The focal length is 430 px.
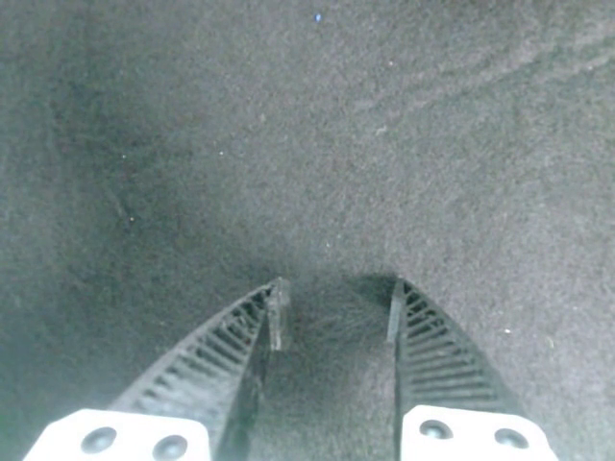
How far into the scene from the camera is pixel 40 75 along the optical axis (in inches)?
5.84

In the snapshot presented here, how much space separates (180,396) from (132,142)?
92 mm

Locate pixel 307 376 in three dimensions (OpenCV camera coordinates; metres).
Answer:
(-0.003, 0.045, 0.134)

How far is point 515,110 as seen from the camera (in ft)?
0.413

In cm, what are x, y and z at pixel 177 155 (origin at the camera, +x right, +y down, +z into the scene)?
(-4.5, -2.5, 14.1)

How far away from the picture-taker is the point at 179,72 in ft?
0.463

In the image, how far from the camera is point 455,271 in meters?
0.128

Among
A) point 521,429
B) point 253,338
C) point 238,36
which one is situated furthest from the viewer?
point 238,36

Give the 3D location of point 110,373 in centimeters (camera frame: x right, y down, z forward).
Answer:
(-6.8, 4.7, 14.3)

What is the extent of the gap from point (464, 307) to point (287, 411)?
0.063 meters

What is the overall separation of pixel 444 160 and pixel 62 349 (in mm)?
138

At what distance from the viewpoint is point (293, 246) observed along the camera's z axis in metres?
0.135

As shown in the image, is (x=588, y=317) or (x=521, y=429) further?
(x=588, y=317)

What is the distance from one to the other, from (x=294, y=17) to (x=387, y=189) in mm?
61

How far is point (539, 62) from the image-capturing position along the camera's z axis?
4.93 inches

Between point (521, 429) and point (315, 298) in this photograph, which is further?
point (315, 298)

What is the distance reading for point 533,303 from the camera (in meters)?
0.125

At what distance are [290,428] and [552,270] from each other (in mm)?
91

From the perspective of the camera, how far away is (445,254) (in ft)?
0.420

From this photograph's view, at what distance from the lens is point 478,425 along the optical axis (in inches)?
2.93

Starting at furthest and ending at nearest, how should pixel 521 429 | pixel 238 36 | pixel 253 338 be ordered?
pixel 238 36
pixel 253 338
pixel 521 429

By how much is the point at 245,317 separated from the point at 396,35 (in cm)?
9.4

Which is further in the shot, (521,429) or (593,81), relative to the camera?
(593,81)
